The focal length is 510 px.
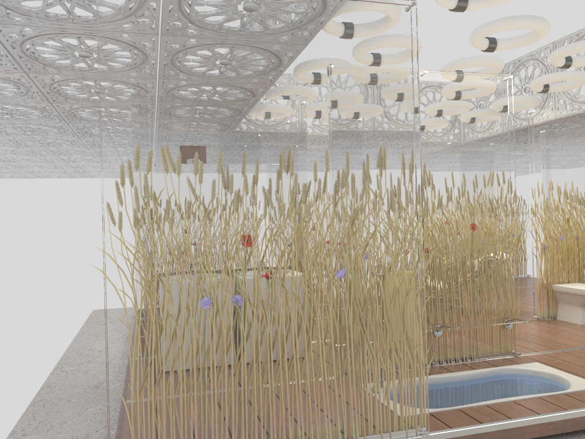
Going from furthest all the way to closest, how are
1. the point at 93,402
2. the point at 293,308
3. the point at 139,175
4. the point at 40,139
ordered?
the point at 40,139, the point at 93,402, the point at 293,308, the point at 139,175

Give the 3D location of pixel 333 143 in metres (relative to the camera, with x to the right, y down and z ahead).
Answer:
(0.23, -0.43, 2.87)

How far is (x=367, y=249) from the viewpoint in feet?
9.59

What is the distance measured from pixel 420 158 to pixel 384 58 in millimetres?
620

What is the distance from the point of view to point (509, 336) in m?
4.65

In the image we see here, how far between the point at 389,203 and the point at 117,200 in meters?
1.51

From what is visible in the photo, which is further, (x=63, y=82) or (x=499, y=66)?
(x=499, y=66)

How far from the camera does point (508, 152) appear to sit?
4.67 meters

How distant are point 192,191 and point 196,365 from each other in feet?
2.99

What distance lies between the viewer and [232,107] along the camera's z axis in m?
2.72

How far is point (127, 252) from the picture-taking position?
257cm

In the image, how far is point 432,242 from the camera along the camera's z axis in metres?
4.45

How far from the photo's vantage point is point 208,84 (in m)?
2.69

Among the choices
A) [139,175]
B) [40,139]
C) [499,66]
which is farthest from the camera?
[40,139]

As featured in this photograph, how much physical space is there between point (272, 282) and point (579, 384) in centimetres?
269

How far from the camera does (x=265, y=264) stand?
276cm

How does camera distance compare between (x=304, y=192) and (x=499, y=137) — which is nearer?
(x=304, y=192)

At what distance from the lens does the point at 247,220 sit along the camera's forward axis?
8.97ft

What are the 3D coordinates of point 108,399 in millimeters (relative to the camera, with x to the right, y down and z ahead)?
(-919, 902, 2536)

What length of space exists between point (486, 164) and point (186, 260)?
3.11 meters

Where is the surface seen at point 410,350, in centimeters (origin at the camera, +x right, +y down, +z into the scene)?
(70, 77, 299)

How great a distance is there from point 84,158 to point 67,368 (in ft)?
21.9

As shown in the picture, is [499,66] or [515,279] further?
[499,66]
